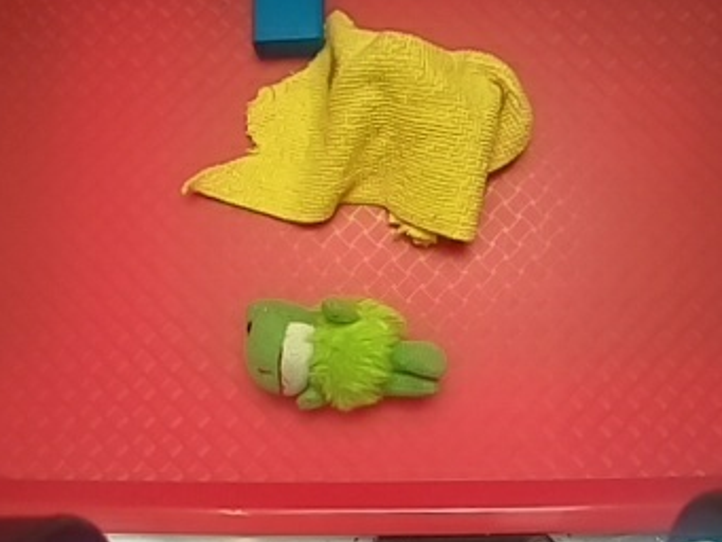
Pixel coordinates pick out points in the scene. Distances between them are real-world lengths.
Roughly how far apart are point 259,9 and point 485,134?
0.379ft

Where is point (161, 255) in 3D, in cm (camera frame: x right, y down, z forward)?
(-8.8, -0.7, 31.0)

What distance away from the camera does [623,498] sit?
27.5 cm

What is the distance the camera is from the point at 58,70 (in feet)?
1.068

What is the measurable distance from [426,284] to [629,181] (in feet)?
0.329

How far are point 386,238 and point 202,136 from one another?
9.5cm

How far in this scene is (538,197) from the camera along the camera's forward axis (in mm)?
305

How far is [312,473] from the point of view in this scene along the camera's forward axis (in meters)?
0.293

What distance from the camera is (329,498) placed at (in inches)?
11.14

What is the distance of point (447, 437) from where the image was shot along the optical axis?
29.2 cm

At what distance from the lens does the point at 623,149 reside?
0.307 meters

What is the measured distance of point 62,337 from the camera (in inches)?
12.06

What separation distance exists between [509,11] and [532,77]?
33 mm

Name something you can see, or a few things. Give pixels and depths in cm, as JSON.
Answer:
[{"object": "yellow cloth", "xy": [384, 132], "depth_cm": 29.2}, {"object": "yellow-green plush toy", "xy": [339, 354], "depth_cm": 28.0}, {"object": "red tray", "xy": [676, 172], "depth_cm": 30.5}]

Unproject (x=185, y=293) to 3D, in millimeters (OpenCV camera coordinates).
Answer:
(-77, 10, 307)
